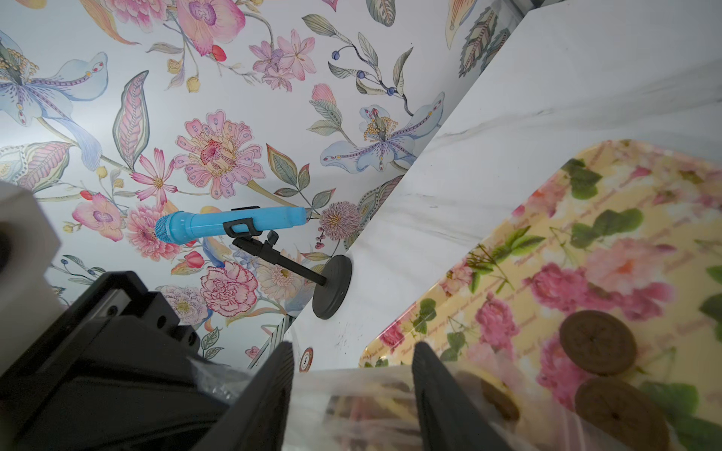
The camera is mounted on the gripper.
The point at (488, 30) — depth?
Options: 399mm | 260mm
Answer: 399mm
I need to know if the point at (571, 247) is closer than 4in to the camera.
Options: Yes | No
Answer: No
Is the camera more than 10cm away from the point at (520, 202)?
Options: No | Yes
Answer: Yes
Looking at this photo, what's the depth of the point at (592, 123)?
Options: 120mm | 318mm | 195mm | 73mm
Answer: 195mm
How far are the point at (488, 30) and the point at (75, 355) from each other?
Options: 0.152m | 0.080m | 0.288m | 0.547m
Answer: 0.547m
